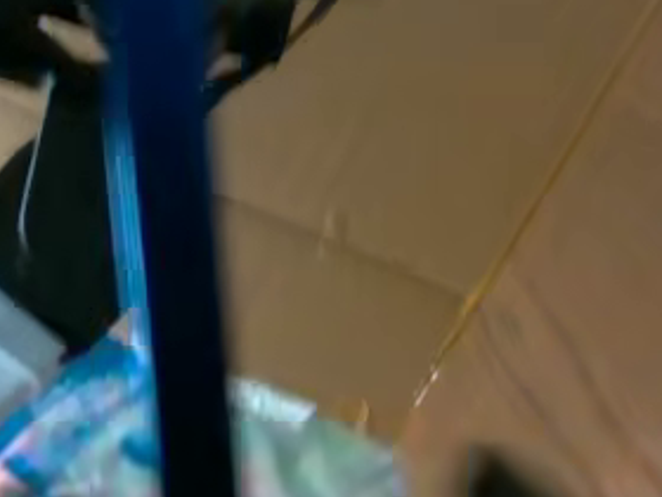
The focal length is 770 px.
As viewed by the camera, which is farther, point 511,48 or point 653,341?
point 511,48

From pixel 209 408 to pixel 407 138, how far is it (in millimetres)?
758

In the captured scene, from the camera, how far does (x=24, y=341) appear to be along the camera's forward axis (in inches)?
9.00

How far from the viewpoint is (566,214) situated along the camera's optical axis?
29.94 inches

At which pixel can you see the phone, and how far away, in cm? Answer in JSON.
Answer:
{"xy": [159, 242], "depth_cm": 5.8}

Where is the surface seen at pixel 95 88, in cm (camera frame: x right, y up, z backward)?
(-7.3, 5.0, -23.1)

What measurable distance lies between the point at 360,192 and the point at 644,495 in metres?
0.414

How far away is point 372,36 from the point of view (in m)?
0.761

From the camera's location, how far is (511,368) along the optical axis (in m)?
0.738

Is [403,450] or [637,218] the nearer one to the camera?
[637,218]

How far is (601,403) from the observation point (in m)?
0.590

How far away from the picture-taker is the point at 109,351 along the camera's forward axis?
0.897 meters

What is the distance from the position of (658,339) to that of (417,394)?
0.397 metres

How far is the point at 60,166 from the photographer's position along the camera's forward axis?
0.707 feet

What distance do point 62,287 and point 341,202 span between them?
2.001 feet

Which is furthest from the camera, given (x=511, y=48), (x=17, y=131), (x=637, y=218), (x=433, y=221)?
(x=433, y=221)

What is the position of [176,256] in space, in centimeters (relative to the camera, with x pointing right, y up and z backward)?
(-1.2, -0.1, -5.9)

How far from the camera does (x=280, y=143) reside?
799mm
